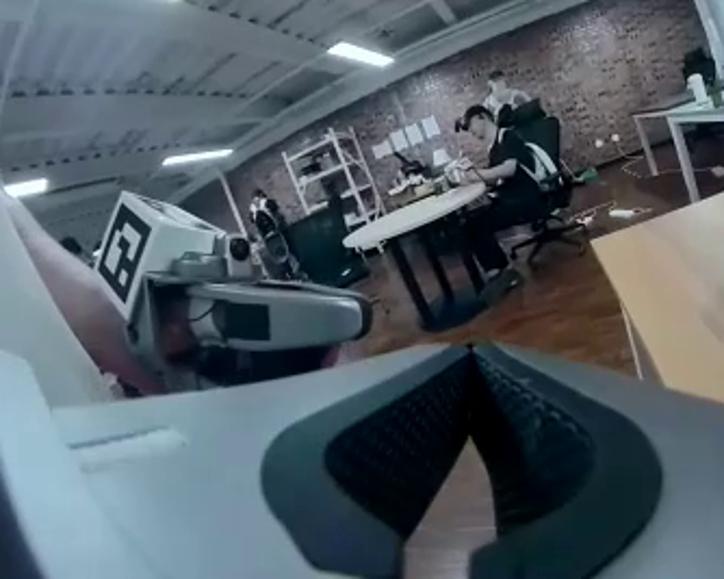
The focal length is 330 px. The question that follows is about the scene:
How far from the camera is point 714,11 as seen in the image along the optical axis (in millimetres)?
1320

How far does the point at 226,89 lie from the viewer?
3.76m

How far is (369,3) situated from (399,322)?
3.03 m

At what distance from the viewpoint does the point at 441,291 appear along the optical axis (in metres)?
2.39

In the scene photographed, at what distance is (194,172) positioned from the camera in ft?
16.27

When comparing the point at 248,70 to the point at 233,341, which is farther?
the point at 248,70

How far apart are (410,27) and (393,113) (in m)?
1.19

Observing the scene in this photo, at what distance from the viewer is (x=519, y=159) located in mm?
1802

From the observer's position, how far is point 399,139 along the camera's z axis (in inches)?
162.64

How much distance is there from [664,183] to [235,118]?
16.522 feet

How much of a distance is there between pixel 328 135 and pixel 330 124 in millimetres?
706

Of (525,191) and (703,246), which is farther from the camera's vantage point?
(525,191)

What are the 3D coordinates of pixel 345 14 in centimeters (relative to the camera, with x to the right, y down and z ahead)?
(-36.6, -270.3, 265.5)

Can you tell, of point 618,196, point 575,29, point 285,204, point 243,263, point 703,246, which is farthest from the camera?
point 285,204

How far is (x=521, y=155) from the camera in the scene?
5.876ft

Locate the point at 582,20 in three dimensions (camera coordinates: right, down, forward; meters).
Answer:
(2.465, -3.131, 2.383)

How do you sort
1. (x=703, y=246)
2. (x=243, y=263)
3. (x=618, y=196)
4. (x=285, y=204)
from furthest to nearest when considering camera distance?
(x=285, y=204) > (x=618, y=196) > (x=703, y=246) > (x=243, y=263)

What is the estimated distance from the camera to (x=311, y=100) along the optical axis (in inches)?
167.19

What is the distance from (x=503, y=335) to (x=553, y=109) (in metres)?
3.22

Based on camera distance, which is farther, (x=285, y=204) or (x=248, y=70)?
(x=285, y=204)

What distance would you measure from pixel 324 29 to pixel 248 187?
111.69 inches

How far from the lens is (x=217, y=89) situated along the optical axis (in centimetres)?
367.8

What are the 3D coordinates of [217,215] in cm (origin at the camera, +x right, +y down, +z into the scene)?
(-232.4, -105.1, 528.9)
